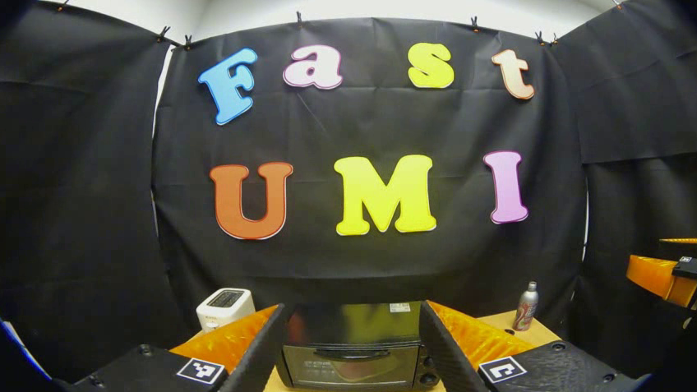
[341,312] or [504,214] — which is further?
[504,214]

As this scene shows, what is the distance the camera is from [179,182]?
0.819 metres

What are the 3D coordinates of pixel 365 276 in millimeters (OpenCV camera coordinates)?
(51, 287, 787)

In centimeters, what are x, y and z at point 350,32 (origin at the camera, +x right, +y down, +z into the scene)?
(0.1, -74.8, 86.8)

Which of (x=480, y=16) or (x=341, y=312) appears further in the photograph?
(x=480, y=16)

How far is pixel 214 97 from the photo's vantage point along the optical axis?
855mm

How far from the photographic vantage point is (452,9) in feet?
2.896

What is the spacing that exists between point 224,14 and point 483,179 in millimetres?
1460

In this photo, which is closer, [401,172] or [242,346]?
[242,346]

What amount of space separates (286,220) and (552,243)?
37.51 inches

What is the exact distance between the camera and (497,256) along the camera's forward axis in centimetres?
78.4

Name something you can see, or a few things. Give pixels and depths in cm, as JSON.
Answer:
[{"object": "small black electric oven", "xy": [354, 355], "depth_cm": 37.4}, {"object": "small metal bottle", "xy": [527, 306], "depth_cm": 52.0}, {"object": "white toaster", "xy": [223, 306], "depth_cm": 57.7}]

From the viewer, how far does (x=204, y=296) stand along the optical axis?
2.633 ft

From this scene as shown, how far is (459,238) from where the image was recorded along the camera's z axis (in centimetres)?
79.3

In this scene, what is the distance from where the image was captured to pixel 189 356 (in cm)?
7.2

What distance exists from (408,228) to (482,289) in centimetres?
37.9

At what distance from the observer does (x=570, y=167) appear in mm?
733

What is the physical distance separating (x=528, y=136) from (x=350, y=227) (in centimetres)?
74.2
